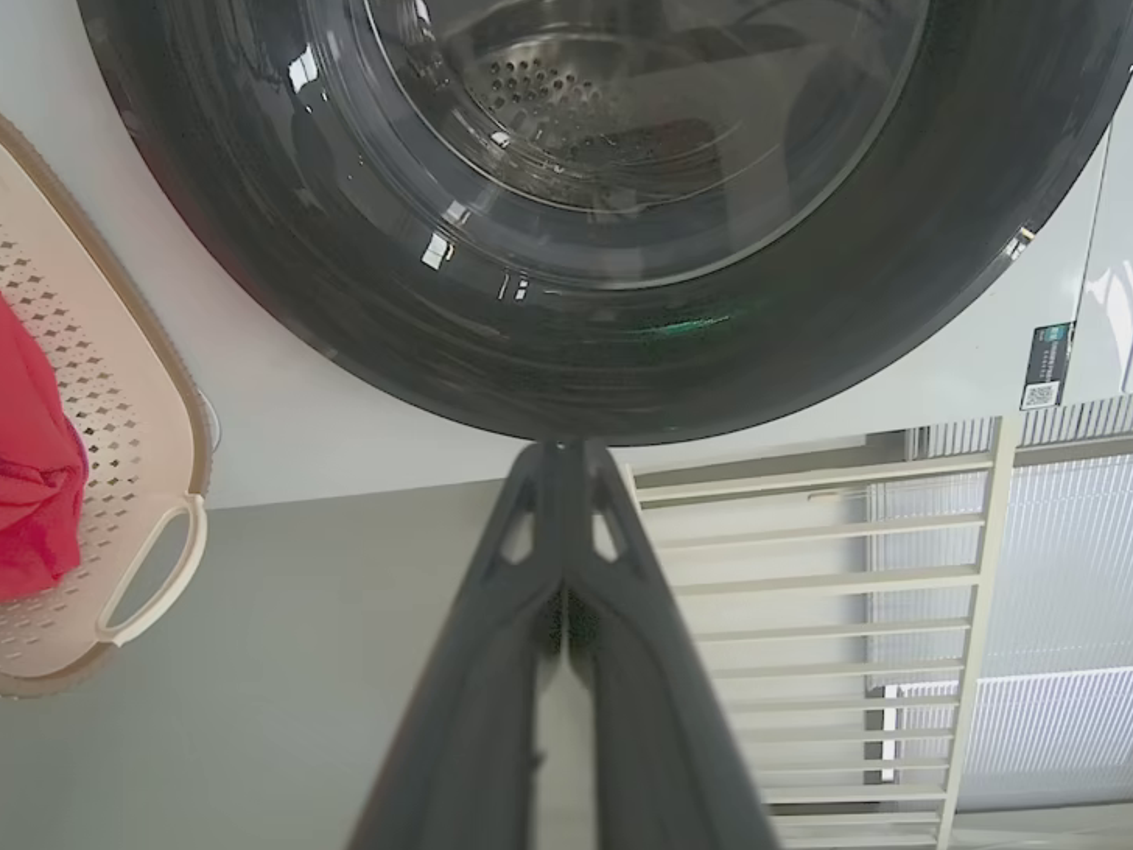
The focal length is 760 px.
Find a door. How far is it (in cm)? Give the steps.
Position in the image: (1045, 106)
Opposite edges: (125, 119), (1110, 119)
Apparent size = 1110 − 125 = 985 px
Real size ≈ 49.6 cm
Depth = focal length × real size / apparent size = 760 × 49.6 / 985 = 38.3 cm
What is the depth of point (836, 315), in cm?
43.7
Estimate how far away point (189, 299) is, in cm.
51.1
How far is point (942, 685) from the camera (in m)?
2.139
